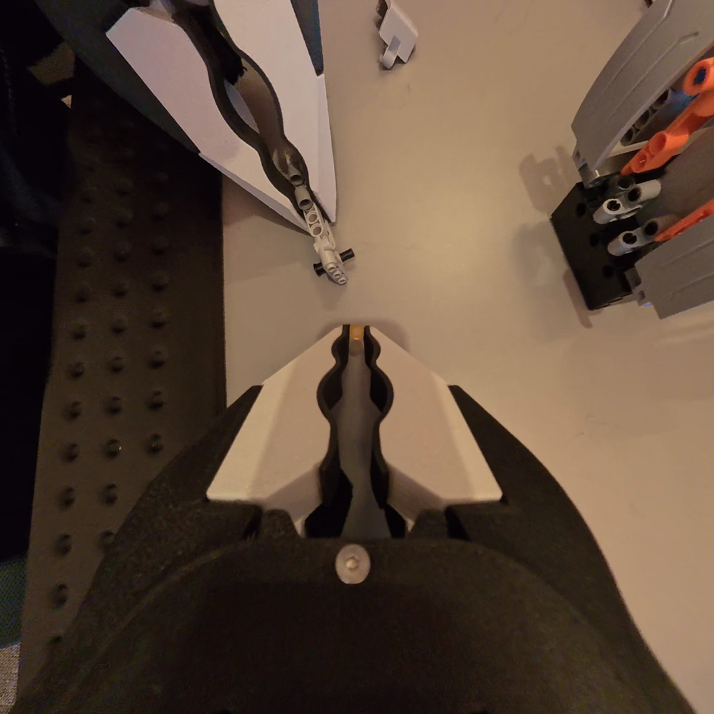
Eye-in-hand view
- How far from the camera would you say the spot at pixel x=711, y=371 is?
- 139 millimetres
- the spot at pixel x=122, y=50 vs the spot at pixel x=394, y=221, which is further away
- the spot at pixel x=394, y=221
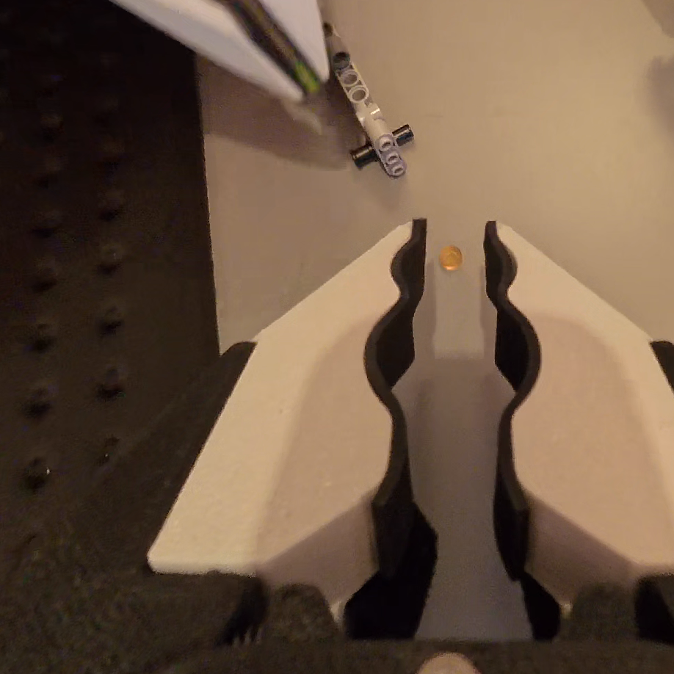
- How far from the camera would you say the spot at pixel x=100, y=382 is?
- 204 millimetres
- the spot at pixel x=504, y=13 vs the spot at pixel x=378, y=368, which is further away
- the spot at pixel x=504, y=13
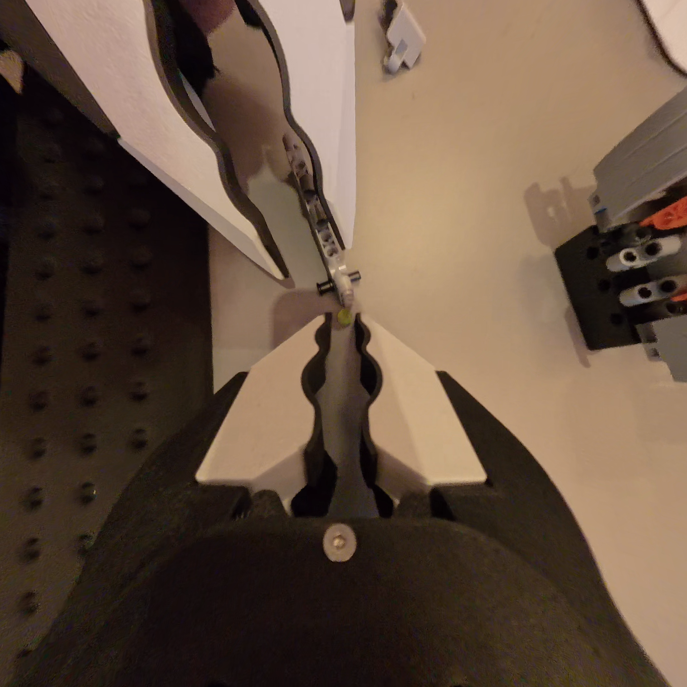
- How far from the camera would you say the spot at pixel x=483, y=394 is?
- 148 millimetres
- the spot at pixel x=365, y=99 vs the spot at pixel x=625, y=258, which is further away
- the spot at pixel x=365, y=99
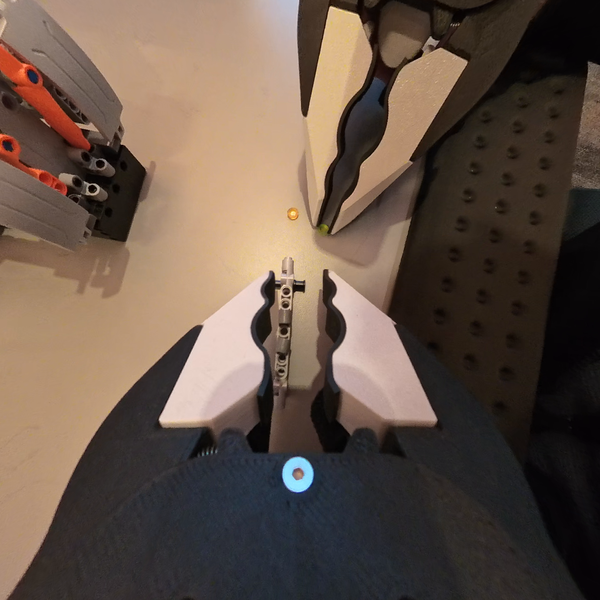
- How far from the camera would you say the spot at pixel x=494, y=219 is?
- 169 millimetres
